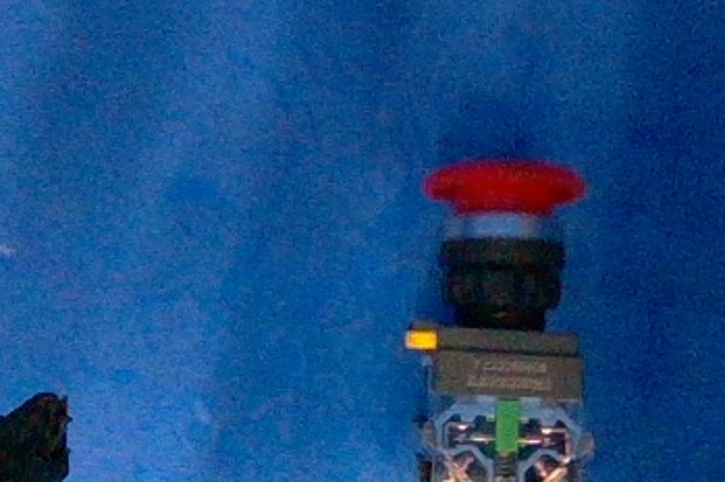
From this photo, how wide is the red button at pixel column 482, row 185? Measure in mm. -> 13mm.
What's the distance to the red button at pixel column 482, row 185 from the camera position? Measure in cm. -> 22.0cm.
